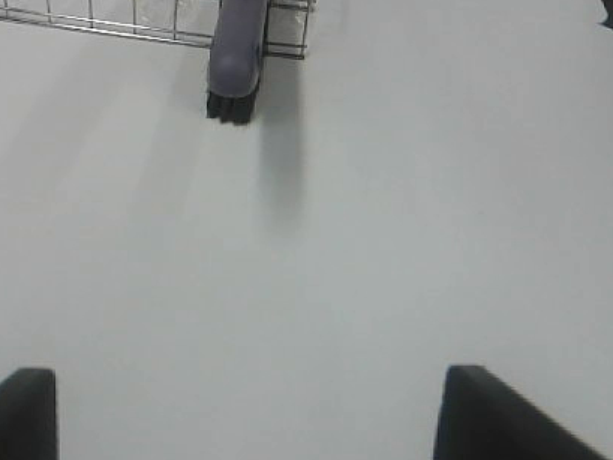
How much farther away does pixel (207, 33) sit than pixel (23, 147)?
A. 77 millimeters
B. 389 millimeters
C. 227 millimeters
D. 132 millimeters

D

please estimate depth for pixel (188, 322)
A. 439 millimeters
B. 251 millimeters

A

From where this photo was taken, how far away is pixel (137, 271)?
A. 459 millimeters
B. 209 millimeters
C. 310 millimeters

A

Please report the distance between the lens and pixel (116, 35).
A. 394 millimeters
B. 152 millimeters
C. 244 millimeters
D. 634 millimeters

D

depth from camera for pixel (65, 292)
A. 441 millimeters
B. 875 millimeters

A

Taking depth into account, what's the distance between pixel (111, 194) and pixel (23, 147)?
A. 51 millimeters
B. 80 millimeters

B

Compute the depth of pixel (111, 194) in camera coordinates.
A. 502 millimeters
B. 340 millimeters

A

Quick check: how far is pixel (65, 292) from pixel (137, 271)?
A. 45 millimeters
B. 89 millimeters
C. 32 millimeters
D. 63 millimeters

A

